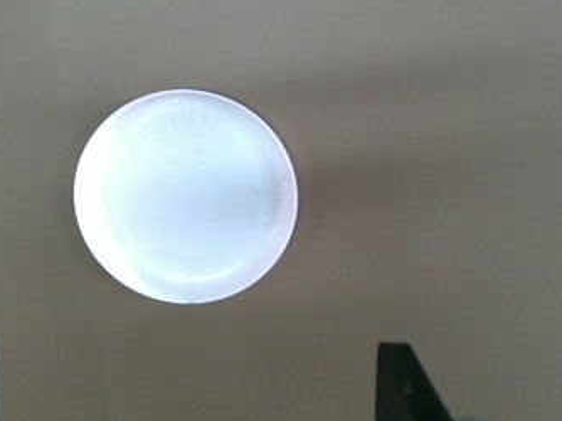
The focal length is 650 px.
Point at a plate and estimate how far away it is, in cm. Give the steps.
Pixel: (185, 177)
Edge pixels: (74, 196), (296, 196)
Apparent size = 296 - 74 = 222 px
Actual size: about 18.5 cm
Depth = focal length * actual size / apparent size = 650 * 18.5 / 222 = 54.2 cm
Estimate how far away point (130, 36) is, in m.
0.532
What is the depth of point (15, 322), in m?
0.584
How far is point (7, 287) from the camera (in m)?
0.578
